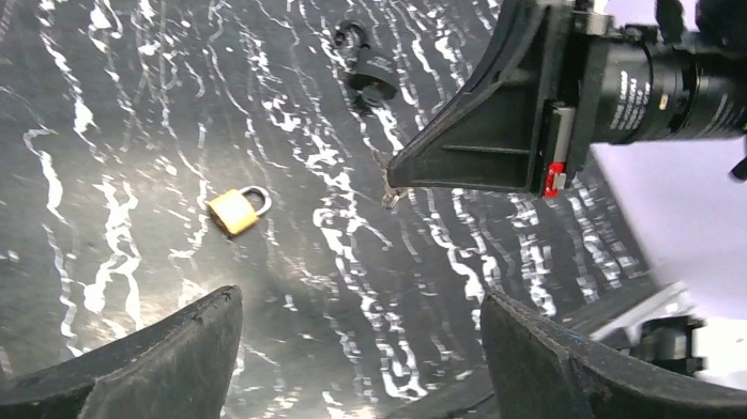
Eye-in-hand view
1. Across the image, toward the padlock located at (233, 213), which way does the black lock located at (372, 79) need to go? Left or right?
left
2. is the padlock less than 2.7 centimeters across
no
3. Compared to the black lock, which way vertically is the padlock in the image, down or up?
down
